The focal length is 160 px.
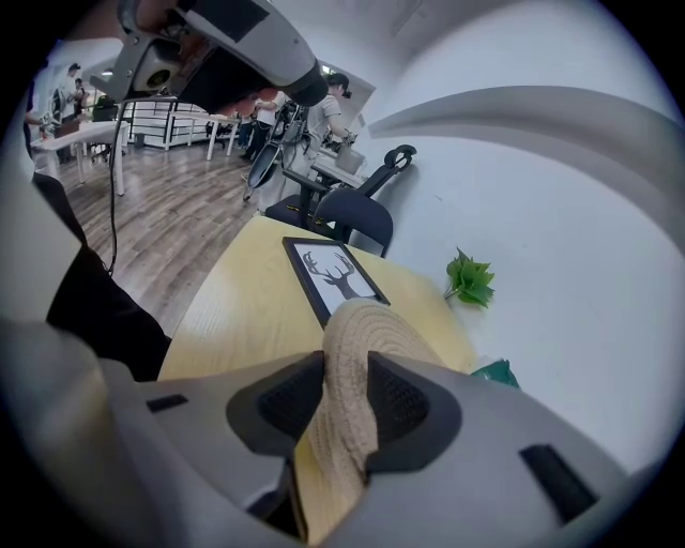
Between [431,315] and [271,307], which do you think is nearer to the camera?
[271,307]

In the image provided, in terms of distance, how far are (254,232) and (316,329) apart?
23.2cm

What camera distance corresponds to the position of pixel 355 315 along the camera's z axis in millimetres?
129

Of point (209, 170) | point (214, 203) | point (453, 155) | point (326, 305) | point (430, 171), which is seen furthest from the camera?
point (209, 170)

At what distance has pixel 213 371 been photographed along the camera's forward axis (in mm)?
120

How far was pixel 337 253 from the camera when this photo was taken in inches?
14.64

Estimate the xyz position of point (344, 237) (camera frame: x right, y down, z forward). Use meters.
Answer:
(-0.010, -0.247, 1.073)

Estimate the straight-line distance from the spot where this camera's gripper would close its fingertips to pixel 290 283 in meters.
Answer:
0.17

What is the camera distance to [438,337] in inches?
13.22

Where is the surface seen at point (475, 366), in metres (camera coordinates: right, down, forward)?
(0.267, 0.190, 0.253)

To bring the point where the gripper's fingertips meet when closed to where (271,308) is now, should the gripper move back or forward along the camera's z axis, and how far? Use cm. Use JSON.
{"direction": "forward", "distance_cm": 10.1}

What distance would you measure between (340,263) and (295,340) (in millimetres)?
194

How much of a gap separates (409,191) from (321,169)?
2.655 feet

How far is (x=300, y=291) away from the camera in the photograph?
25.2cm

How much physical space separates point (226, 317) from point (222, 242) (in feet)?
4.12

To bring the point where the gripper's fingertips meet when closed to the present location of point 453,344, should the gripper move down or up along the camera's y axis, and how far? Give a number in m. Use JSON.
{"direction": "down", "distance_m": 0.123}

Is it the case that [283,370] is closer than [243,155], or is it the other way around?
[283,370]

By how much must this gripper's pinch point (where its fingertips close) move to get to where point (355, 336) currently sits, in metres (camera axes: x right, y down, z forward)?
(0.015, -0.006, 0.011)

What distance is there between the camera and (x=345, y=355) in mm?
106

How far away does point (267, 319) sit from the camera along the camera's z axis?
0.19m

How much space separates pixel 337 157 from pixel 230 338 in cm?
202.0

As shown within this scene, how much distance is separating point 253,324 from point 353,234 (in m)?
1.31

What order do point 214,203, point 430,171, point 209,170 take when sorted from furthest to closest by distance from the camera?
point 209,170
point 214,203
point 430,171

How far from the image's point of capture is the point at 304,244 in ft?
1.10

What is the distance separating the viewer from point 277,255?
0.29 metres

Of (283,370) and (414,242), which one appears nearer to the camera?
(283,370)

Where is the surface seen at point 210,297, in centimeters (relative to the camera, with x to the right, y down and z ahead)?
(-17.4, 3.0, 17.3)
